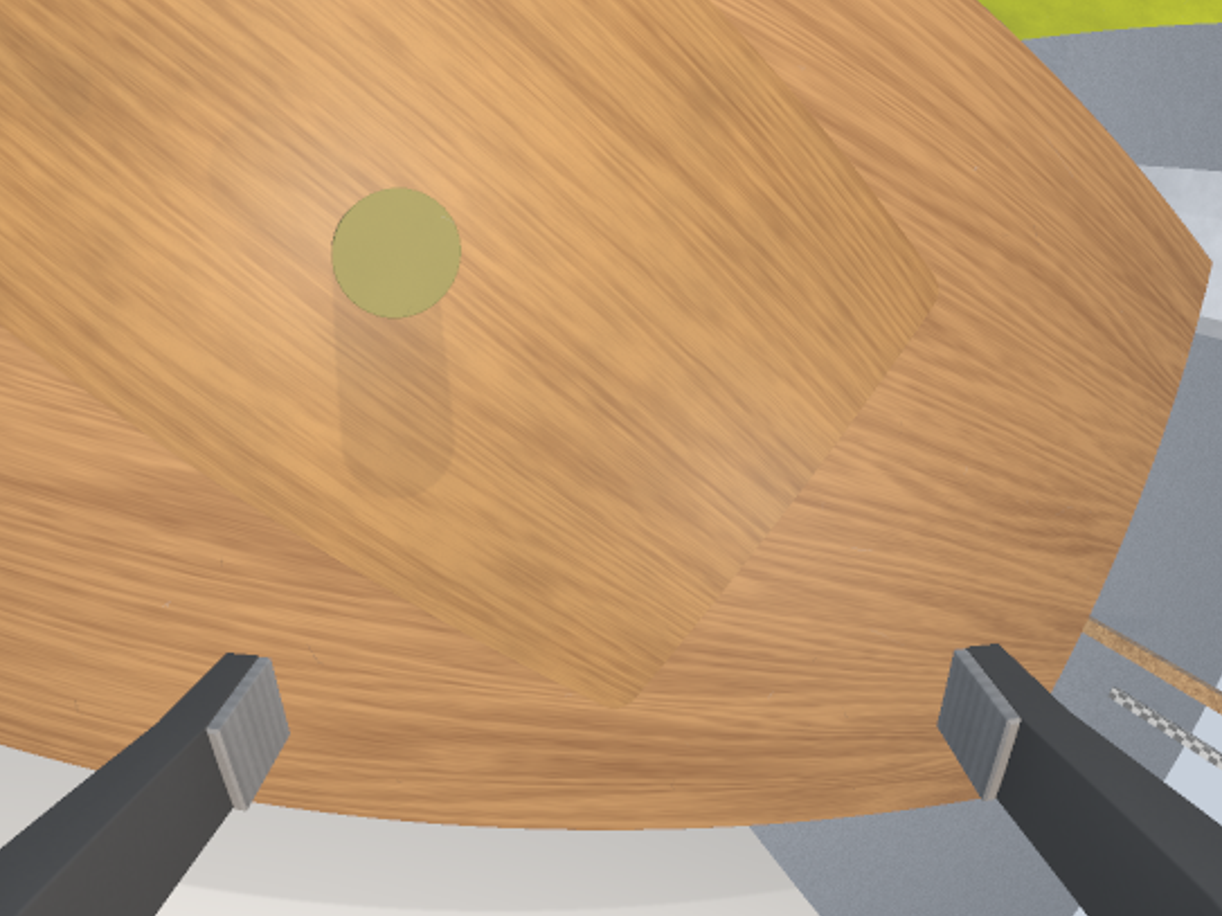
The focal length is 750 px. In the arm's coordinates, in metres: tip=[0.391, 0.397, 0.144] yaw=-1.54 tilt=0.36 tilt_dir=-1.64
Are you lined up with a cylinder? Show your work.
Cylinder: at (397, 253)
Where the gripper would land: (427, 400)
Gap right in the image ~ -0.012 m
Gap up in the image ~ 0.060 m
Image right, in the arm's axes = (cos(yaw), sin(yaw)) = (cos(-1.54), sin(-1.54)) = (0.031, -1.000)
Image up, in the arm's axes = (-sin(yaw), cos(yaw)) = (1.000, 0.031)
Move = gap right * image right + gap up * image up = -0.012 * (0.031, -1.000) + 0.060 * (1.000, 0.031) = (0.060, 0.014) m
Target = tip + move = (0.391, 0.397) + (0.060, 0.014) = (0.451, 0.411) m
Distance to move = sqrt(0.060**2 + 0.014**2) = 0.062 m
Lined up (within 0.02 m)? 0.062 >= 0.02, so no
